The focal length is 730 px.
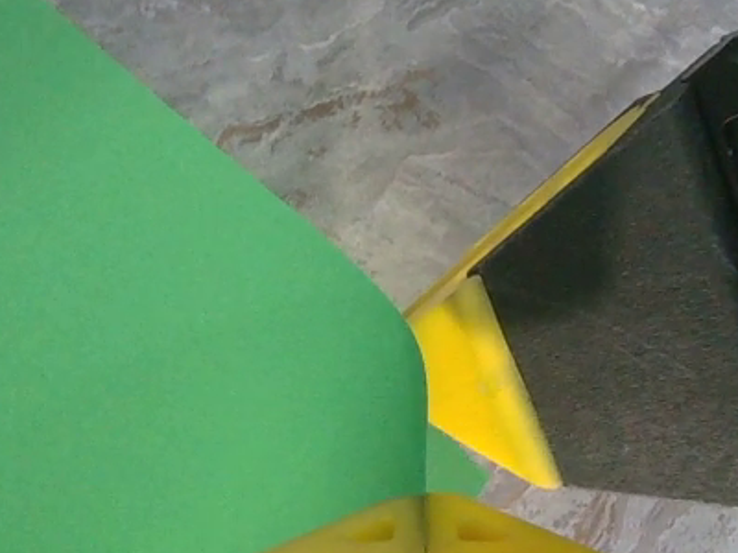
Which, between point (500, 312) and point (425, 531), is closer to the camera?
point (425, 531)

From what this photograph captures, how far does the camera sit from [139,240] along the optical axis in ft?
0.44

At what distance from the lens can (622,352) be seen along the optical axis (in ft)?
0.32

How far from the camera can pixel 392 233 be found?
0.526 ft

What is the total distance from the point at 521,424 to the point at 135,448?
6.8 centimetres

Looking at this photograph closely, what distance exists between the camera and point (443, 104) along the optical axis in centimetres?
17.0

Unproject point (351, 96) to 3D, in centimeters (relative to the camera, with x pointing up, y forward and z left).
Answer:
(4.0, 15.9, 0.4)

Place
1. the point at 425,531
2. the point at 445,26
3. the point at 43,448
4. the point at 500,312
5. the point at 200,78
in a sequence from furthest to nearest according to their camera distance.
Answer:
the point at 445,26 → the point at 200,78 → the point at 43,448 → the point at 500,312 → the point at 425,531

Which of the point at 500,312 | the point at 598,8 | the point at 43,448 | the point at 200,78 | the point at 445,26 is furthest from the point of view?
the point at 598,8

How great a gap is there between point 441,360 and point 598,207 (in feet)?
0.12

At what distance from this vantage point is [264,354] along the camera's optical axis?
0.14m

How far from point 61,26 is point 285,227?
2.15 inches

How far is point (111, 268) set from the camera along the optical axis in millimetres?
131

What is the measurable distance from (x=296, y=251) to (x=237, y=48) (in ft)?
0.14

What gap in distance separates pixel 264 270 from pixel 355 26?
0.195 ft

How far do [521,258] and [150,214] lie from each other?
0.237 feet

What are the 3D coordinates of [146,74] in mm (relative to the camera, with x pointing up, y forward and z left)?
(38, 139, 42)

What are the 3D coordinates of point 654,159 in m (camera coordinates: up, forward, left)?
(0.015, 0.089, -0.036)

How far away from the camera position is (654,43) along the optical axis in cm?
20.8

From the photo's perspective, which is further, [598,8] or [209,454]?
[598,8]

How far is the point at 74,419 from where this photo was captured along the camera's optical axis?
12.6cm

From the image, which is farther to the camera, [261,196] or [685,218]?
[261,196]

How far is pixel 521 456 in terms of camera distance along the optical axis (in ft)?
0.35
